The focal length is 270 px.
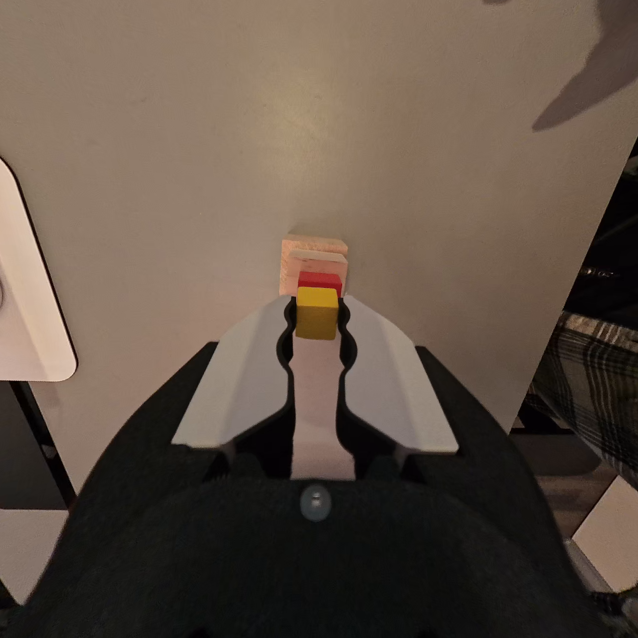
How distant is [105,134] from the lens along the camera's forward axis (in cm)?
21.3

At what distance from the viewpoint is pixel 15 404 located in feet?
1.011

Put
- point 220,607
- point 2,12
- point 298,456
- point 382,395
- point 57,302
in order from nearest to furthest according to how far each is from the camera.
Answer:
point 220,607 < point 382,395 < point 2,12 < point 57,302 < point 298,456

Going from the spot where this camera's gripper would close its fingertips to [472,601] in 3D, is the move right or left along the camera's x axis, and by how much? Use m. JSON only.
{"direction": "right", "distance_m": 0.023}

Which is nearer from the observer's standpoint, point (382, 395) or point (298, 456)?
point (382, 395)

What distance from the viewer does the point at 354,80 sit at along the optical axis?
205 millimetres

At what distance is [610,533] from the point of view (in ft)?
5.032

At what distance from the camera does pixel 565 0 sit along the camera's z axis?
0.191 metres

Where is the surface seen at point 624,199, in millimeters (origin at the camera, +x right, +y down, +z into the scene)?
(327, -128, 286)

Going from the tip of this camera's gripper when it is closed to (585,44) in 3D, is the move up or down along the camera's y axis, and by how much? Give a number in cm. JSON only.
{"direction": "up", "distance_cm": 19.6}

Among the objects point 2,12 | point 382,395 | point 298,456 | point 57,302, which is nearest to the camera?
point 382,395

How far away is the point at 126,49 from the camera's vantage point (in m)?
0.194

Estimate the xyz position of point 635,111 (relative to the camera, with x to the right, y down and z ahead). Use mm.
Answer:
(258, -169, 218)

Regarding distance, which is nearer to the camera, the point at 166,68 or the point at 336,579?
the point at 336,579

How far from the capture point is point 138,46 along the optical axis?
7.63 inches

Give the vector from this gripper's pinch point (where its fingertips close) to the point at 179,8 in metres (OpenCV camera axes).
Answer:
(-0.097, -0.207, 0.043)

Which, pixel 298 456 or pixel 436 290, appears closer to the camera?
pixel 436 290

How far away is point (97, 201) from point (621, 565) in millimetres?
2667

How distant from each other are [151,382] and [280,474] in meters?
0.204

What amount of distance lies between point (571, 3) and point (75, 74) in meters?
0.365

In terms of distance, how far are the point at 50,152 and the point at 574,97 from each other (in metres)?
0.423

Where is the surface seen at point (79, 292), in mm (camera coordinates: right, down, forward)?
(-234, -26, 262)

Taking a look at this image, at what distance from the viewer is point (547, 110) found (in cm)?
21.6

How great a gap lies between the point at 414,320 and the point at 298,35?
25.5cm

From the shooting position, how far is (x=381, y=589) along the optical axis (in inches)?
1.57

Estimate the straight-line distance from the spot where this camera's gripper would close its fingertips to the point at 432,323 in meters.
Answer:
0.189

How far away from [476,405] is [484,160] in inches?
9.59
